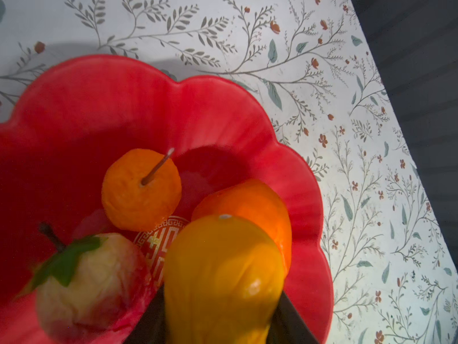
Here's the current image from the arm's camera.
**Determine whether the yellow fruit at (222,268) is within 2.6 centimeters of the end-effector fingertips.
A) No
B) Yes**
A

